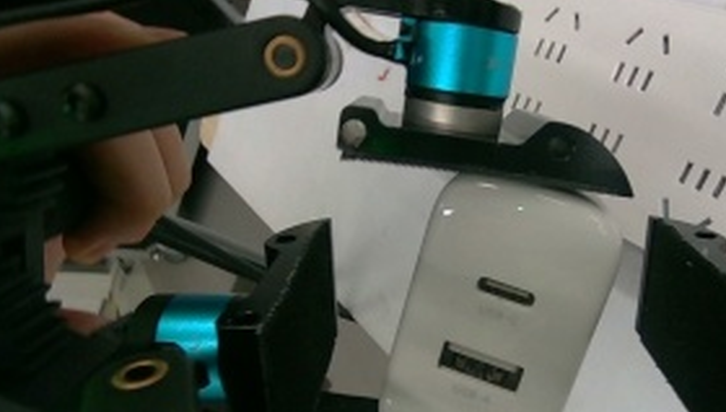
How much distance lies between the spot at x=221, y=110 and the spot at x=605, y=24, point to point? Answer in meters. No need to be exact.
0.20 meters
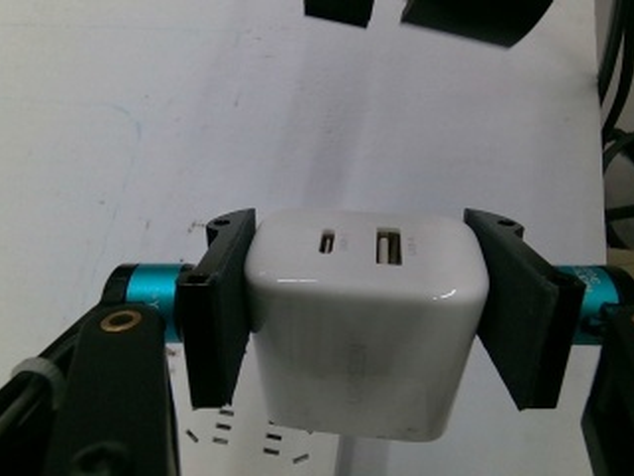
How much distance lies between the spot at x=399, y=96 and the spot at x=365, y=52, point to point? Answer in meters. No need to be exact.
0.04 meters
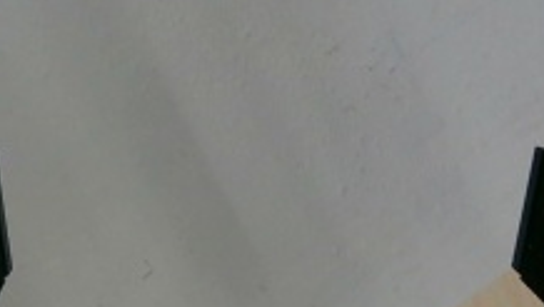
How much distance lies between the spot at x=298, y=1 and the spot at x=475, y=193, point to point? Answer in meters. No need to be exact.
0.13 meters
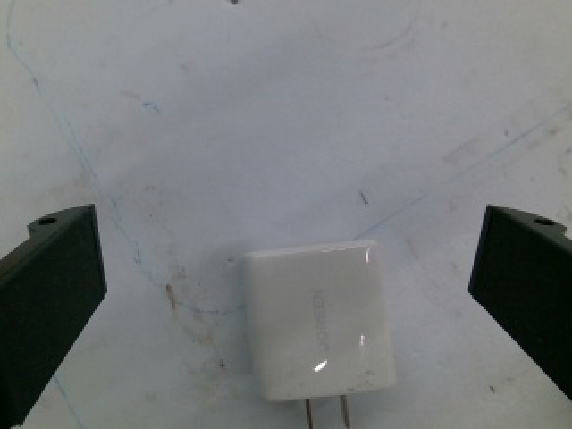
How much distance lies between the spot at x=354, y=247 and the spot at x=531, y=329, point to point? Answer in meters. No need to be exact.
0.06 meters
